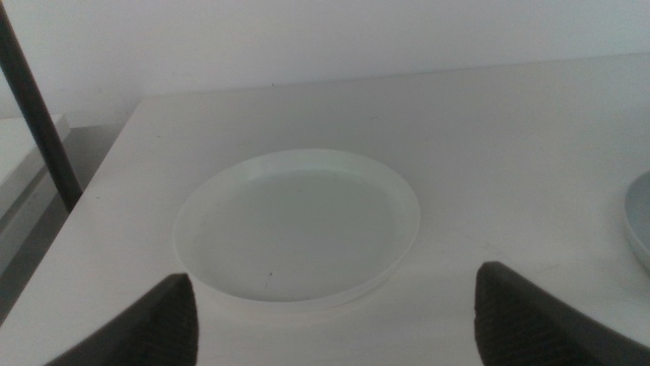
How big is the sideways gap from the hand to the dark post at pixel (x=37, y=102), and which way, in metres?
left: 0.242 metres
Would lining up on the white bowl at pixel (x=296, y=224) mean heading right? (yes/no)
no
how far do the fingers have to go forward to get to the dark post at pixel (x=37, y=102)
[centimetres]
28.5 centimetres
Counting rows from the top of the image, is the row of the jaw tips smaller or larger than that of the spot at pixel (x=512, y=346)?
smaller
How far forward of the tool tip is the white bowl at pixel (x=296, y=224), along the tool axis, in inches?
9.1 inches
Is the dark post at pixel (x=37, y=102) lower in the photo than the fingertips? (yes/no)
no
